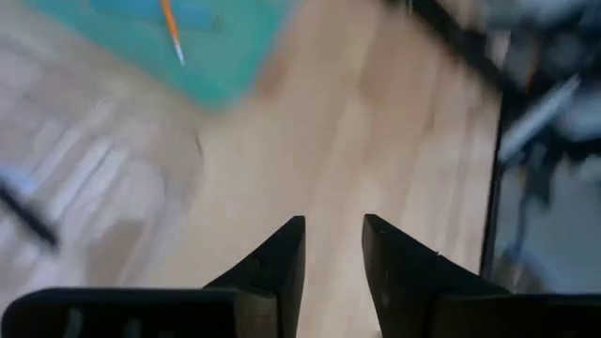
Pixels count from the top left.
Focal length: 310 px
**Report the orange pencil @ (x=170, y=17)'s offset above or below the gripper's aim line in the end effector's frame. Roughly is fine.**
Move the gripper 10 centimeters up.

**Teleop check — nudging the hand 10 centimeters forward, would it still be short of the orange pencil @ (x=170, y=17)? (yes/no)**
yes

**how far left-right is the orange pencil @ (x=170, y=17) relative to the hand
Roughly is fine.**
14 centimeters left or so.

